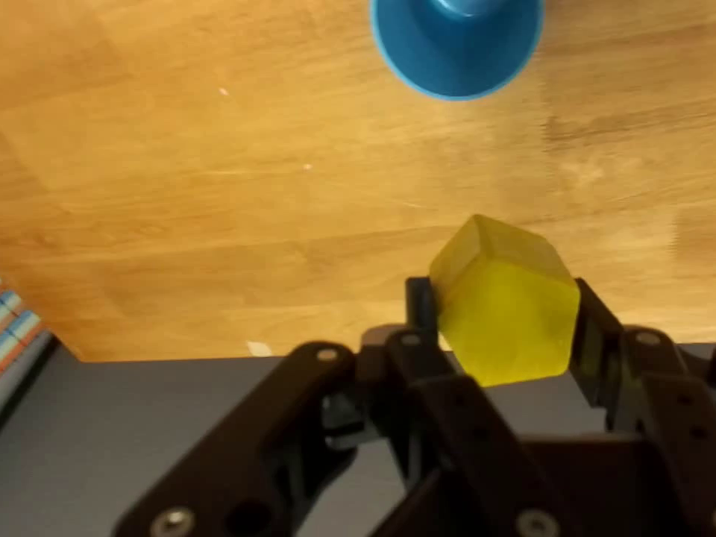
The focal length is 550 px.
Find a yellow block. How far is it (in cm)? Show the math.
Location: (511, 321)
Endpoints: (437, 308), (577, 285)
Size in pixels = √((577 - 437)² + (308 - 285)²) = 142 px
Physical size ≈ 3.8 cm
Distance = focal length · physical size / size in pixels = 550 · 3.8 / 142 = 14.7 cm
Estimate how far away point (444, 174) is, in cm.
41.2
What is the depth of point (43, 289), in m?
0.622
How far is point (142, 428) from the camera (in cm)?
84.0
